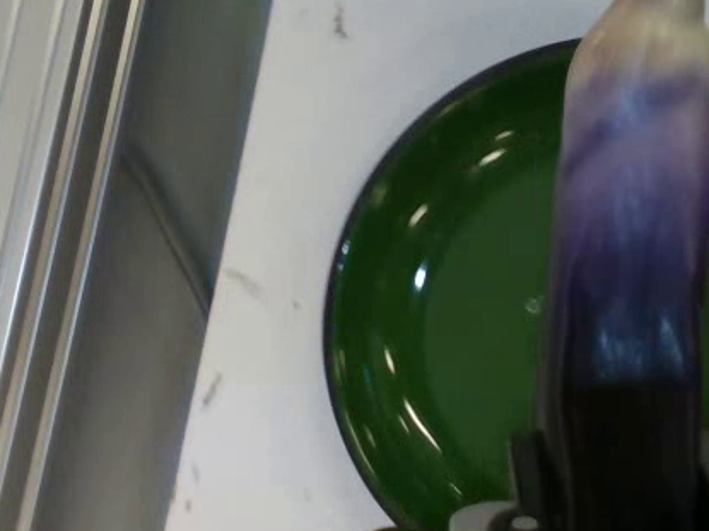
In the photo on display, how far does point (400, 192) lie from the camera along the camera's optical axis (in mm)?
443

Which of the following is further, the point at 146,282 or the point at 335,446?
the point at 146,282

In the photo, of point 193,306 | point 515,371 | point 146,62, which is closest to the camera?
point 515,371

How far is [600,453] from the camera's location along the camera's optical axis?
0.504 ft

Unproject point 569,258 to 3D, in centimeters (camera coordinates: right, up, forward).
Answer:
(3.3, 0.1, 15.9)

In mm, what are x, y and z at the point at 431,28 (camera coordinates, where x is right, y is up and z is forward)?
(35, 109, 478)

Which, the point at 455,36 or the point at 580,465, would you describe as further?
the point at 455,36

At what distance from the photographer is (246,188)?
0.506m

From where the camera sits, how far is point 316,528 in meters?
0.462

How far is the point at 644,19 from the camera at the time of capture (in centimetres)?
15.9

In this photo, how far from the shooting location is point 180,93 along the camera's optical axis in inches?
27.18

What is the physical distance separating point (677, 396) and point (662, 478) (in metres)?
0.013

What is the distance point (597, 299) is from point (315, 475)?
0.329 meters

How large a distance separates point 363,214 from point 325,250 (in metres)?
0.045

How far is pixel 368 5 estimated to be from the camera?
493mm

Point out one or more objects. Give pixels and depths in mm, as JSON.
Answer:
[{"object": "eggplant", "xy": [631, 241], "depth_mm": 153}]

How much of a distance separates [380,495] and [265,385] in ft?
0.273

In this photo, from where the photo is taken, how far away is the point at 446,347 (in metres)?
0.443
